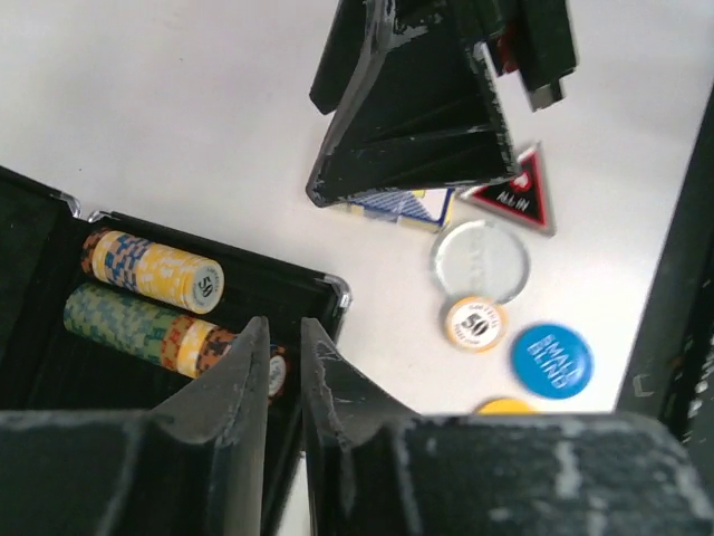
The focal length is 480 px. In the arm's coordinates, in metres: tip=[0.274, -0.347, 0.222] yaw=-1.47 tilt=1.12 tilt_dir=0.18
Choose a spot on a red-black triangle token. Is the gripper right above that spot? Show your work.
Red-black triangle token: at (514, 200)
Where the gripper would land: (333, 358)
Error right in the picture ≈ 0.134 m
Error up in the picture ≈ 0.109 m
Picture right, in the arm's axes = (cos(yaw), sin(yaw)) = (cos(-1.47), sin(-1.47)) = (0.101, -0.995)
Picture up, in the arm's axes = (-sin(yaw), cos(yaw)) = (0.995, 0.101)
Move = error right × picture right + error up × picture up = 0.134 × (0.101, -0.995) + 0.109 × (0.995, 0.101) = (0.122, -0.122) m
Goal = tip + move = (0.274, -0.347) + (0.122, -0.122) = (0.396, -0.469) m
Distance to move = √(0.122² + (-0.122)²) = 0.173 m
Lined up (within 0.02 m)? 0.173 ≥ 0.02, so no
